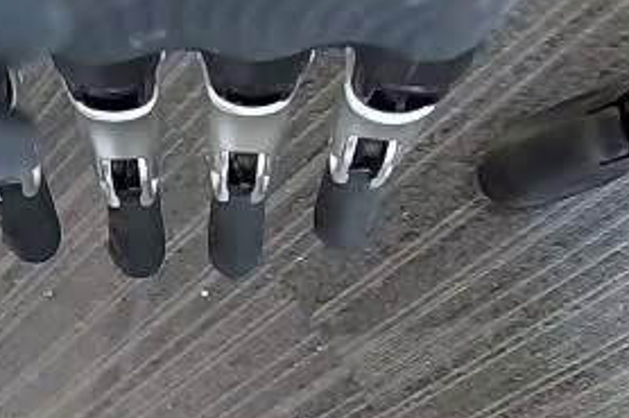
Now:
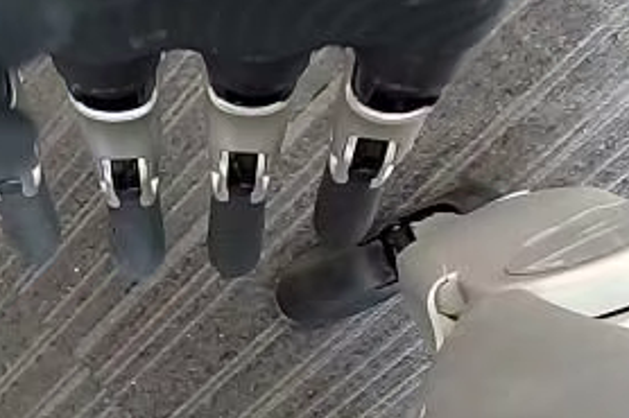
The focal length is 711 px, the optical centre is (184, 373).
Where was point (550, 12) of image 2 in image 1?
out of view
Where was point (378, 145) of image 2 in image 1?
on the gripper
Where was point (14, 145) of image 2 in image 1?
on the gripper
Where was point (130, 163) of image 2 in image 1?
on the gripper
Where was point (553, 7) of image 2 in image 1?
out of view
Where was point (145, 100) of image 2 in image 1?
on the gripper
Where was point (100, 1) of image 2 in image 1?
on the gripper
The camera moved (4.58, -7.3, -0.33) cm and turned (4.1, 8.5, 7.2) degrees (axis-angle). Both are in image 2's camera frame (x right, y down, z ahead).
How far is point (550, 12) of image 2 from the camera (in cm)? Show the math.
Same point in image 1: out of view, so can't triangulate
Estimated depth ≈ 51.8 cm
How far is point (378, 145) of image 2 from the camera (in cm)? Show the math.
Same point in image 1: it moves with the camera, so can't triangulate
Estimated depth ≈ 14.9 cm
